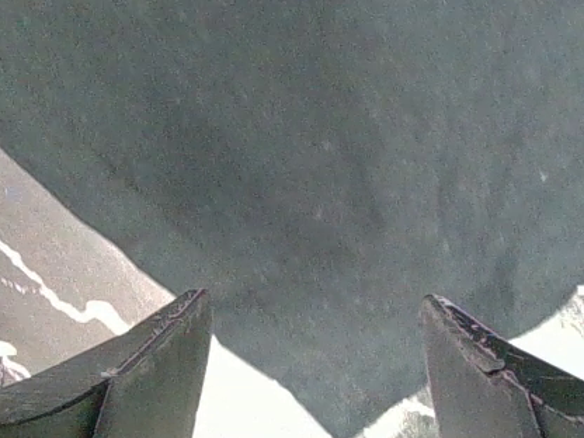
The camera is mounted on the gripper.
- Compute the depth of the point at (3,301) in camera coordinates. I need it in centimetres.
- 20.0 cm
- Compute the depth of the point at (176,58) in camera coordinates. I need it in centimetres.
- 15.3 cm
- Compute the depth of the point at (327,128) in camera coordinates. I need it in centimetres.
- 15.9 cm
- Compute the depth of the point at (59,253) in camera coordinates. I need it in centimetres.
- 18.8 cm
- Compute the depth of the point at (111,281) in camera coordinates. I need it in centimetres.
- 19.2 cm
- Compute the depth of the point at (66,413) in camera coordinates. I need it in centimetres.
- 7.0 cm
